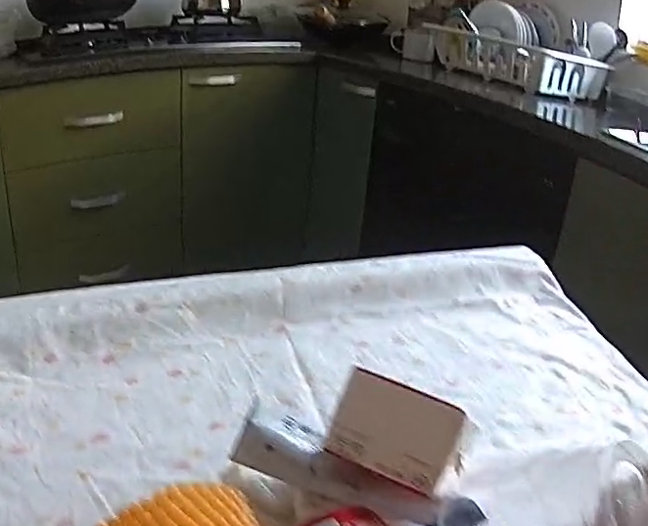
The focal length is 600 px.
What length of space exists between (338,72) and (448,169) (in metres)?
0.468

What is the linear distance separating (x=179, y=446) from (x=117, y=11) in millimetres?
1508

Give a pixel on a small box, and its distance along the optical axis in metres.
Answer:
(395, 440), 0.224 metres

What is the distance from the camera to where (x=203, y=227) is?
1.649 metres

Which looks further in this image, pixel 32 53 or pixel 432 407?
pixel 32 53

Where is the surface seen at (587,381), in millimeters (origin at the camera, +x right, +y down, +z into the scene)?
(201, 81, 419)

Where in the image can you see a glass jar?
(645, 518)

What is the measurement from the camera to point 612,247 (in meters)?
0.947

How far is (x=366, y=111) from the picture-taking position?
1.484 m

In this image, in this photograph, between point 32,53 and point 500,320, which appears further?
point 32,53

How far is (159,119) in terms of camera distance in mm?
1471

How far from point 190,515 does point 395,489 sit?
91 mm

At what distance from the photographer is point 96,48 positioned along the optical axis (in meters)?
1.455

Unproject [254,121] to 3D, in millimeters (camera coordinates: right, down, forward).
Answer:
(-179, -388, 1605)

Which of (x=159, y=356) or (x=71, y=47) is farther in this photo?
(x=71, y=47)

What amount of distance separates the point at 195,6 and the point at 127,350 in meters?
1.510

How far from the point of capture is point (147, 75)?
141.1 centimetres

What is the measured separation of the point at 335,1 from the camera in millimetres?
1861

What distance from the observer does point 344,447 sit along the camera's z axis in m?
0.229
